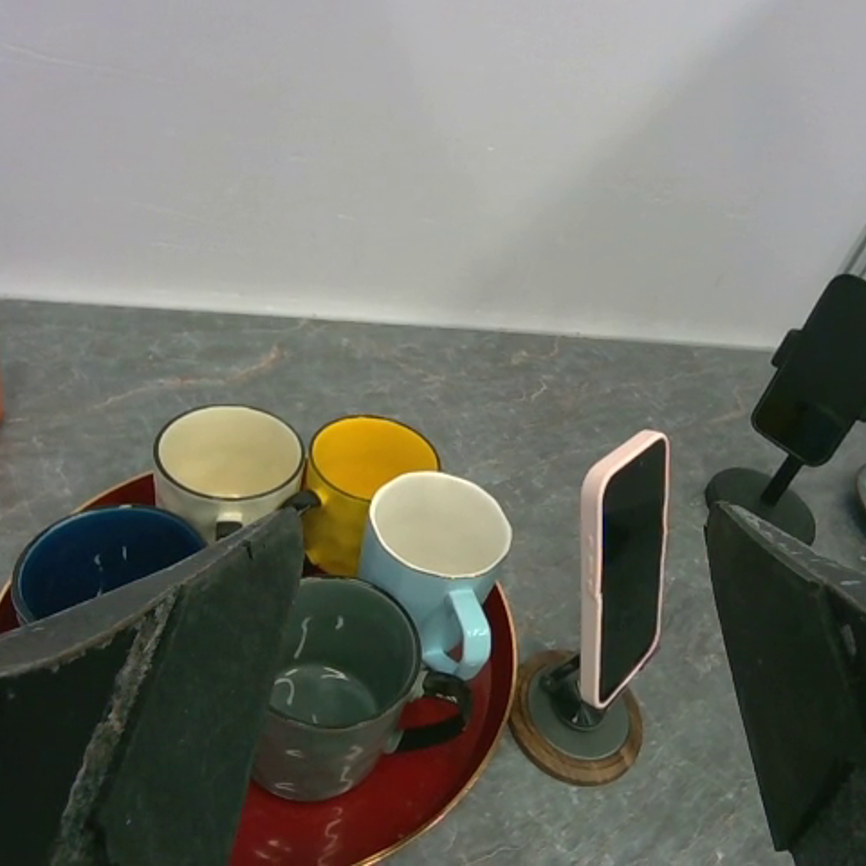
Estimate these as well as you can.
The left/right gap between the gripper fingers and the red tray at 412,792 measures 53 mm to the left.
The forward distance from the fingertips along the tool axis to the phone stand at 583,744 is 51 mm.
The off-center distance of the phone stand at 583,744 from the gripper centerline is 47 mm to the right.
From the lens, the red tray at 412,792 is about 389 mm away.
